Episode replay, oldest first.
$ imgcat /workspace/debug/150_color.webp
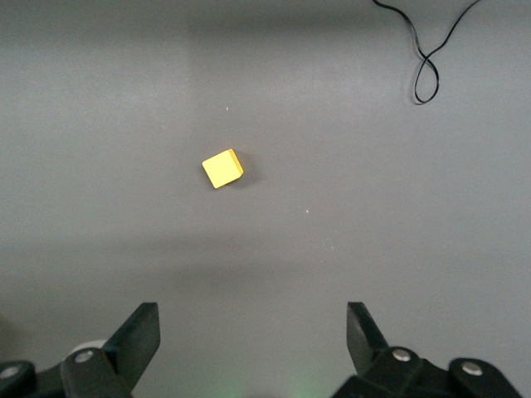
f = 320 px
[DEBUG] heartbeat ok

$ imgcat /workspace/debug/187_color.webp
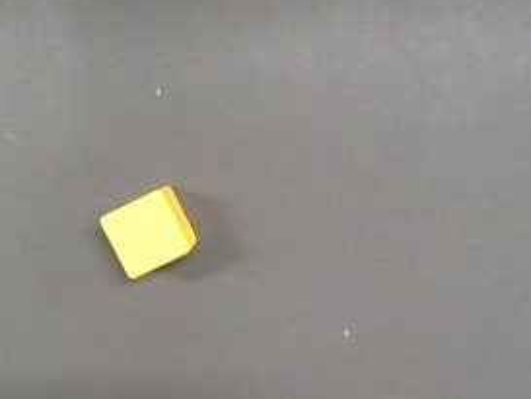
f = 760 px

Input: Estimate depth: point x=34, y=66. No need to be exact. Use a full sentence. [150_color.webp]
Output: Looking through the camera, point x=34, y=66 is about 56 centimeters away.
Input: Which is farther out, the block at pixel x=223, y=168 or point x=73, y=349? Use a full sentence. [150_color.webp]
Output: For the block at pixel x=223, y=168 versus point x=73, y=349, the deeper object is point x=73, y=349.
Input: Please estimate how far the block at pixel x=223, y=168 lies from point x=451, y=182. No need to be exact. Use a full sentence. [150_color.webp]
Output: The straight-line distance between the block at pixel x=223, y=168 and point x=451, y=182 is 41 centimeters.
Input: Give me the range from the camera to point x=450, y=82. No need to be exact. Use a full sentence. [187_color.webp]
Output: Point x=450, y=82 is at a depth of 58 centimeters.
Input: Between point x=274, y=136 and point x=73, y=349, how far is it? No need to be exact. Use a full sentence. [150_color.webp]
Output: From point x=73, y=349 to point x=274, y=136 it is 62 centimeters.
